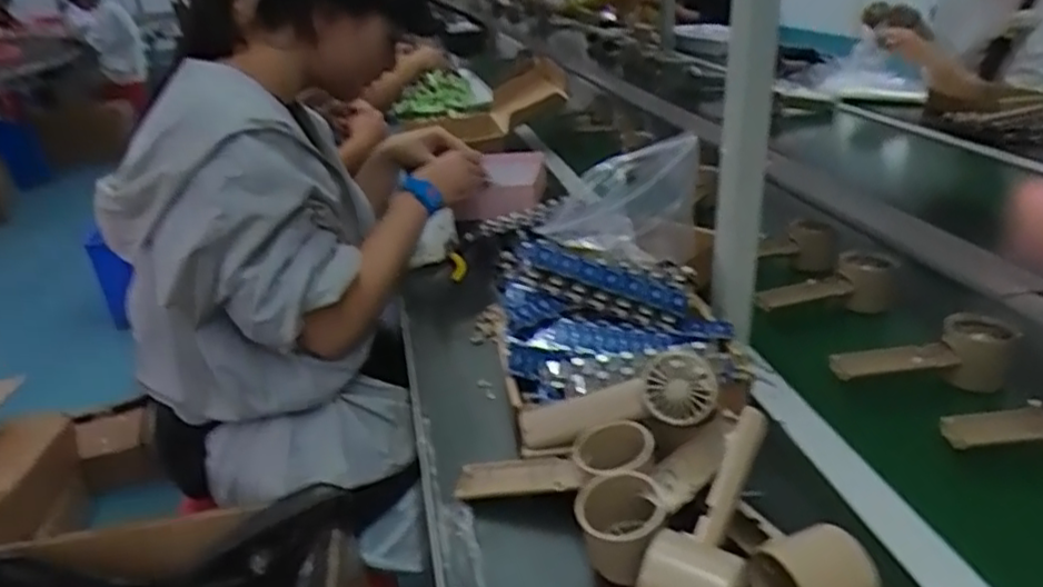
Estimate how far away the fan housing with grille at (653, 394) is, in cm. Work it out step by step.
Edge pixels: (519, 414), (719, 382)
True size ~ 16.1 cm
Size in pixels = sqrt((719 - 519)**2 + (414 - 382)**2) = 203 px
Focal length ~ 730 px
Distance from the camera = focal length * true size / size in pixels = 730 * 16.1 / 203 = 57.9 cm
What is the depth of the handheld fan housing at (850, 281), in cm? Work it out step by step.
Edge pixels: (758, 292), (898, 295)
True size ~ 15.6 cm
Size in pixels = sqrt((898 - 758)**2 + (295 - 292)**2) = 140 px
Distance from the camera = focal length * true size / size in pixels = 730 * 15.6 / 140 = 81.3 cm
